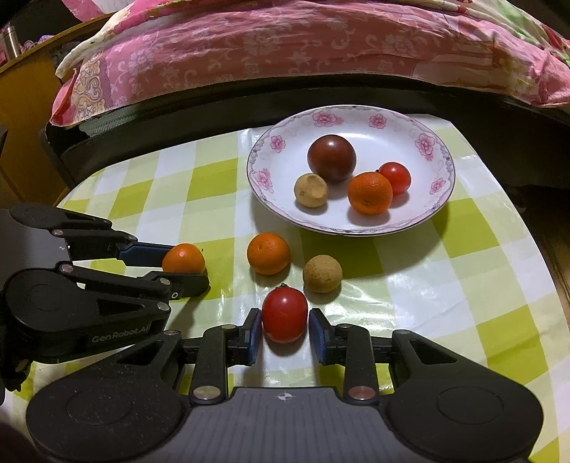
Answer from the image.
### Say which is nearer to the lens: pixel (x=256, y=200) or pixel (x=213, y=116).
Pixel (x=256, y=200).

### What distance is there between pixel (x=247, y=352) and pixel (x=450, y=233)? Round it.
18 centimetres.

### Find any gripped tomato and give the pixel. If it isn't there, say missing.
(x=285, y=315)

